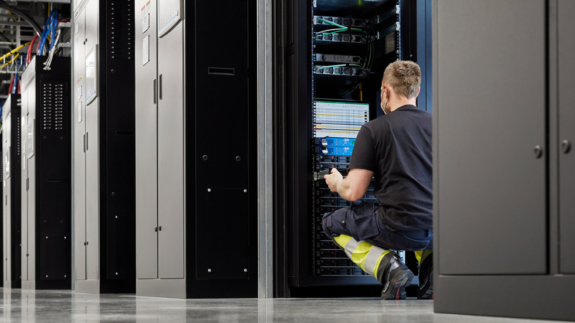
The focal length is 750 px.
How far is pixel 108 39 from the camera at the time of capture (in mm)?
6652

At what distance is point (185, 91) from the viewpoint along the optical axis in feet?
14.5

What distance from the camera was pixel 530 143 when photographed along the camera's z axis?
2221 millimetres

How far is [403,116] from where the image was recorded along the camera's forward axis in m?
3.90

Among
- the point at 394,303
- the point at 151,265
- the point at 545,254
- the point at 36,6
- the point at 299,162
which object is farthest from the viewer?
the point at 36,6

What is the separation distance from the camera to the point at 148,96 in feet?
17.3

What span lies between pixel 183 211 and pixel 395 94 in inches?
55.4

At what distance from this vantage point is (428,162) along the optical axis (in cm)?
382

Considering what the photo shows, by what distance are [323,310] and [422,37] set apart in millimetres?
2147

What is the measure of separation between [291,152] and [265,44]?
2.24ft

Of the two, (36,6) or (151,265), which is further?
(36,6)

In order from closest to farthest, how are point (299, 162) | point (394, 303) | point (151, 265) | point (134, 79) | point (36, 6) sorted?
1. point (394, 303)
2. point (299, 162)
3. point (151, 265)
4. point (134, 79)
5. point (36, 6)

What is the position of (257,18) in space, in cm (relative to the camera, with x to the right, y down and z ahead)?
(-18, -87, 453)

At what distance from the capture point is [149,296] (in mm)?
4992

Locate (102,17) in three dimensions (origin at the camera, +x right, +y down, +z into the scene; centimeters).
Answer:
(-165, -128, 666)

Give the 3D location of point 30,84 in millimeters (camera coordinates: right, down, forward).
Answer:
(-3470, -1037, 10102)

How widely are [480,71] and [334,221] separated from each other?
1.73 meters

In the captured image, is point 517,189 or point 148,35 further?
point 148,35

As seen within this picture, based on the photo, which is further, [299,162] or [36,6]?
[36,6]

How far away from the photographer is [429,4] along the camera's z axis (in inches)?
177

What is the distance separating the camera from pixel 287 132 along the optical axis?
14.5 ft

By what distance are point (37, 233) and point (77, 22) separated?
3223 millimetres

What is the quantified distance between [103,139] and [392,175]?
355 cm
